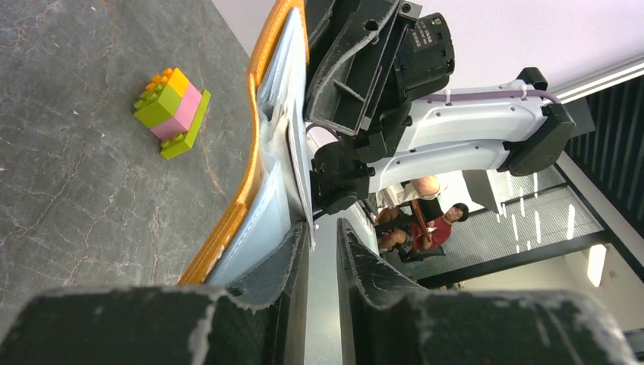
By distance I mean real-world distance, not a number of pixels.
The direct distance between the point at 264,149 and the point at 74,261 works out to 179 mm.
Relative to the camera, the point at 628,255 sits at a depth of 3380 mm.
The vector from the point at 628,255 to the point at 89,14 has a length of 4639 mm.
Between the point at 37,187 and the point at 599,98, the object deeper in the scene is the point at 599,98.
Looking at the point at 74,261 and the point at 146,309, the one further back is the point at 74,261.
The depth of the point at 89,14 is 295 mm.
